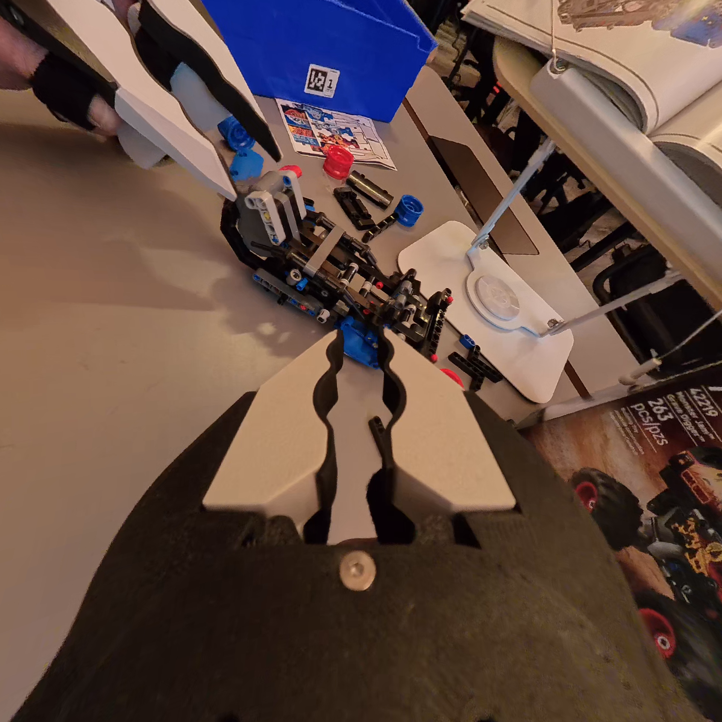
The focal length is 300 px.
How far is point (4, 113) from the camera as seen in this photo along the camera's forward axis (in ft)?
0.753

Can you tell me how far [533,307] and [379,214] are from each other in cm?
22.7

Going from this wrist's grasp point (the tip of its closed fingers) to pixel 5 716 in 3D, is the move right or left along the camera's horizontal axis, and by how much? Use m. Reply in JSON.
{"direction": "left", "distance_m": 0.139}

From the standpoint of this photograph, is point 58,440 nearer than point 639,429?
Yes

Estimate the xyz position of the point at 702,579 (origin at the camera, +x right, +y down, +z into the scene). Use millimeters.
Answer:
(201, 128, 178)

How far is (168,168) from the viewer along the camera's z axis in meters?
0.267

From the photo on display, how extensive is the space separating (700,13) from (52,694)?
0.371m

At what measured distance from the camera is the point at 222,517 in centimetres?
6.1

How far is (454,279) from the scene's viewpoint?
35.1 centimetres

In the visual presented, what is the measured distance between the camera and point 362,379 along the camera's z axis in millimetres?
250

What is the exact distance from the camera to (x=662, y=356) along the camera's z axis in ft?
3.397

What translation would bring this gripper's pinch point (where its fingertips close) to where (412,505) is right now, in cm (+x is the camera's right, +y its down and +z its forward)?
(1.2, 4.9, -8.1)

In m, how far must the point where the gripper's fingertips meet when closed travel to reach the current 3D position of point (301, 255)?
0.089

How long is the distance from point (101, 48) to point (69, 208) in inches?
4.73

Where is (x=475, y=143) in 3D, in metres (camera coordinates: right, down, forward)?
(0.216, -0.411, 0.572)

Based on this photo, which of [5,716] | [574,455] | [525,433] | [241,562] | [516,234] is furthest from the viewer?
[516,234]

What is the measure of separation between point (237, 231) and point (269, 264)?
31 mm

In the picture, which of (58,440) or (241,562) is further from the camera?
(58,440)

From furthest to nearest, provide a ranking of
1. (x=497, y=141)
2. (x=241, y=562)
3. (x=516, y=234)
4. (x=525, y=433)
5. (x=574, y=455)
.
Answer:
(x=497, y=141)
(x=516, y=234)
(x=525, y=433)
(x=574, y=455)
(x=241, y=562)

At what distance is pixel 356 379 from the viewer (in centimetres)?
24.7

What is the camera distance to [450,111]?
0.595 m

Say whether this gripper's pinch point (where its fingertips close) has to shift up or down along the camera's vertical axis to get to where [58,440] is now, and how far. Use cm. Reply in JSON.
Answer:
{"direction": "down", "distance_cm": 5.7}

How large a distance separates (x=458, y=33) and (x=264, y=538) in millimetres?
2810

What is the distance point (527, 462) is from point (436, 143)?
58.8cm

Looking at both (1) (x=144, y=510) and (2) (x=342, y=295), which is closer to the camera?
(1) (x=144, y=510)

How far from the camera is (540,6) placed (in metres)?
0.215

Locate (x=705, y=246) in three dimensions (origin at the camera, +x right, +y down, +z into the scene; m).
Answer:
(0.217, -0.072, 0.191)
